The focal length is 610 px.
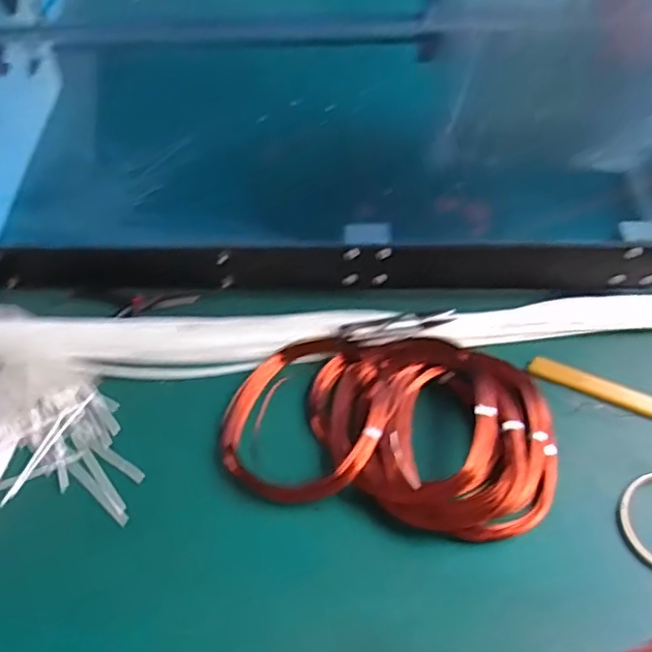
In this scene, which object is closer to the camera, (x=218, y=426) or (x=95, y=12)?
(x=218, y=426)

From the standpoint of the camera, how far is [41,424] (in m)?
0.483

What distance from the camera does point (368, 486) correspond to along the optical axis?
0.442 meters

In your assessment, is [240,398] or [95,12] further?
[95,12]

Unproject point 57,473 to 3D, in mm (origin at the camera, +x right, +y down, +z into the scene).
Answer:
(-214, 120, 454)

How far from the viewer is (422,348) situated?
517mm

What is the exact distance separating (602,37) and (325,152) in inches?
9.94

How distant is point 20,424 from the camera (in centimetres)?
48.2

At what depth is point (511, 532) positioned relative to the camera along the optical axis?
43.7 cm

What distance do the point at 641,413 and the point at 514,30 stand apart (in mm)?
307

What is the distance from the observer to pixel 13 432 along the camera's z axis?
1.571 ft

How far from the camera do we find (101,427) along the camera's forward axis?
19.11 inches

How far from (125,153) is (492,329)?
0.427 m

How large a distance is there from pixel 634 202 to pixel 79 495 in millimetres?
615

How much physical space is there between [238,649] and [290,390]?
0.688ft

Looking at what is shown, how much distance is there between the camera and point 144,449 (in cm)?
47.4

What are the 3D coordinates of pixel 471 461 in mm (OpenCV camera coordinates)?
(104, 105, 448)

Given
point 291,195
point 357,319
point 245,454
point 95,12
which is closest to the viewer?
point 245,454

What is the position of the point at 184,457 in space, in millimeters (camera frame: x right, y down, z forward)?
(-114, 110, 468)

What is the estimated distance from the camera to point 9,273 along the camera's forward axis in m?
0.562

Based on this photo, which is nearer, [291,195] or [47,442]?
[47,442]

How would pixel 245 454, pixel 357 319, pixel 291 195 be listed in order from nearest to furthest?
pixel 245 454
pixel 357 319
pixel 291 195

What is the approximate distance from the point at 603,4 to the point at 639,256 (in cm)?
18.6
